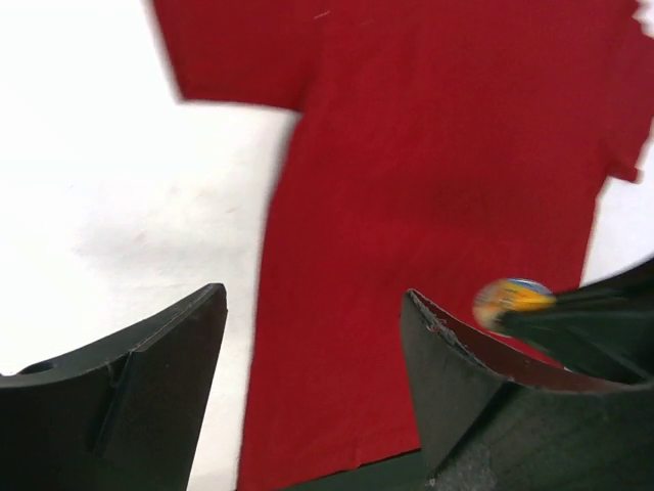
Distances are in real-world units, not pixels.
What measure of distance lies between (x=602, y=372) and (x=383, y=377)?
9.33 inches

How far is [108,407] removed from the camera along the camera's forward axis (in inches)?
2.82

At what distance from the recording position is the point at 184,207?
1.014 ft

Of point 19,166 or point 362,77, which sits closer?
point 19,166

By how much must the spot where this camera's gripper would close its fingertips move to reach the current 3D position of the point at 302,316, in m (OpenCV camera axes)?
(-0.015, 0.045, 0.227)

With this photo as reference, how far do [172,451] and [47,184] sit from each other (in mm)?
239

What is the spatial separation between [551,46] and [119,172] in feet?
1.58

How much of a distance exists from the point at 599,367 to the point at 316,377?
0.24 metres

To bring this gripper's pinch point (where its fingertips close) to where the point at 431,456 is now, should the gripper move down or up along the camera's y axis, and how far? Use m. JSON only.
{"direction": "down", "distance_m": 0.036}

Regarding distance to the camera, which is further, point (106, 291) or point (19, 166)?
point (106, 291)

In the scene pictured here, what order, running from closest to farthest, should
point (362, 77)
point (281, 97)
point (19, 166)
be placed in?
point (19, 166) → point (281, 97) → point (362, 77)

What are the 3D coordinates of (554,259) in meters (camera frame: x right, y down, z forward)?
(0.316, 0.013, 0.549)

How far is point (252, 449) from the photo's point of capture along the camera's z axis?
0.38 metres

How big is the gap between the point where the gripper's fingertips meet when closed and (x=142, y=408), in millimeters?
75

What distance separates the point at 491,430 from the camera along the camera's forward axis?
0.216 feet

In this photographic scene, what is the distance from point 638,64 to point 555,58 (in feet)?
0.59

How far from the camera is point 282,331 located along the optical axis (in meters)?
0.37

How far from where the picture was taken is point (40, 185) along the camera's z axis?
263 millimetres

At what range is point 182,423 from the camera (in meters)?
0.11

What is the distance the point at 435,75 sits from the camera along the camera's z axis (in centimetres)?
39.3

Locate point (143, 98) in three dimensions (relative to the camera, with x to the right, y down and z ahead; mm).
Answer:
(-128, -107, 281)

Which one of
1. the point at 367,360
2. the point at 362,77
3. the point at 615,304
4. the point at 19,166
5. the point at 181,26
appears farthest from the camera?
the point at 367,360

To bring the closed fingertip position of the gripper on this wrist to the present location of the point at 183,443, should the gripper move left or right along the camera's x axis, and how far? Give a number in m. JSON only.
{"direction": "left", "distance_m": 0.033}

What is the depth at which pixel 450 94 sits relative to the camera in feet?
1.33

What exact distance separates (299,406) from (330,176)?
0.22 meters

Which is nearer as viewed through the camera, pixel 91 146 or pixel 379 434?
pixel 91 146

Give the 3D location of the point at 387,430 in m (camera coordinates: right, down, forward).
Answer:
(0.073, 0.207, 0.461)
